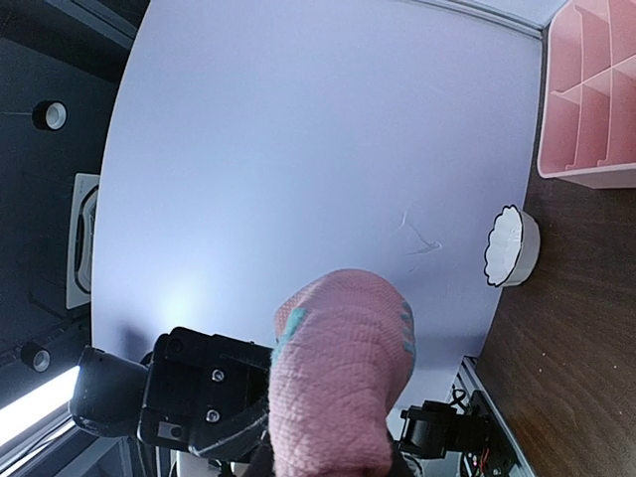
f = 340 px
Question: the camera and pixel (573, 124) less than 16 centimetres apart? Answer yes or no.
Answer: No.

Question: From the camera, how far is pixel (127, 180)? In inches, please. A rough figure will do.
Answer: Approximately 28 inches.

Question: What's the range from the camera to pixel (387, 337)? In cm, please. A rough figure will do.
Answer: Approximately 9 centimetres.

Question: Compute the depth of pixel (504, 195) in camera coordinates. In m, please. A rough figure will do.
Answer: Approximately 0.60 metres.

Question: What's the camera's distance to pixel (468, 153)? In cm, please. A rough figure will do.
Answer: Approximately 60 centimetres.

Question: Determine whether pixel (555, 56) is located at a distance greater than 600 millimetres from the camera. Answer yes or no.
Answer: No.

